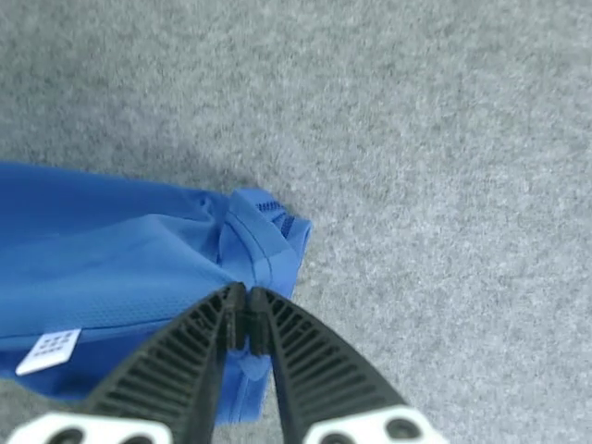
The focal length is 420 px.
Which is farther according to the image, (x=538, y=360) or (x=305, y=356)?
(x=538, y=360)

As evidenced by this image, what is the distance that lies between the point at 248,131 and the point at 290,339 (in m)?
0.190

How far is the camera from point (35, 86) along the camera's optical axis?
0.279 m

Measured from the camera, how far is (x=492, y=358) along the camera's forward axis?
0.265m

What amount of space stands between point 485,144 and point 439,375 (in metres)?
0.148

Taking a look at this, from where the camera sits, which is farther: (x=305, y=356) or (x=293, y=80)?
(x=293, y=80)

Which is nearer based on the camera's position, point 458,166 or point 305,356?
point 305,356

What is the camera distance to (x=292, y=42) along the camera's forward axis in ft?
0.889

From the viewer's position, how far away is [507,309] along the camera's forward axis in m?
0.265

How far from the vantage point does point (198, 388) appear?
0.287ft

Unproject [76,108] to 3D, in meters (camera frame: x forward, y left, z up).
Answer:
(0.277, 0.140, 0.071)

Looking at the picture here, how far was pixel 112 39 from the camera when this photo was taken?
27.6 cm

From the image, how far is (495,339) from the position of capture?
265 mm

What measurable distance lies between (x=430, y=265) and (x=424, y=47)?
138mm

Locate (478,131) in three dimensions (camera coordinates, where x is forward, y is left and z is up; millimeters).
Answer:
(265, -119, 53)

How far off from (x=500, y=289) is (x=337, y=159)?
0.131 m

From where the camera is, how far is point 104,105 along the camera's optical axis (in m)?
0.276

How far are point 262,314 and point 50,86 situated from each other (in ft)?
0.814

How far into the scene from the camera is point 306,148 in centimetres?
27.0

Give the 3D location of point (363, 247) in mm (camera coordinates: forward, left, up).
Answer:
(268, -48, -20)

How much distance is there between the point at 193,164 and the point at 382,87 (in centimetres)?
13.1
